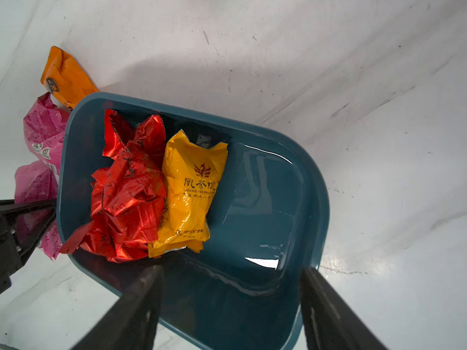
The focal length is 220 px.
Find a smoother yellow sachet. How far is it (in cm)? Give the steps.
Pixel: (192, 170)
Opposite edges: (175, 249), (197, 146)
Span in pixels = sqrt((197 - 175)**2 + (249 - 146)**2) = 105 px
Physical span ~ 9.0 cm
Distance = focal length * physical span / span in pixels = 220 * 9.0 / 105 = 18.9 cm
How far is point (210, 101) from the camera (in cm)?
22.4
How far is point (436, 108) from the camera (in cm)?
15.9
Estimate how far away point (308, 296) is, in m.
0.086
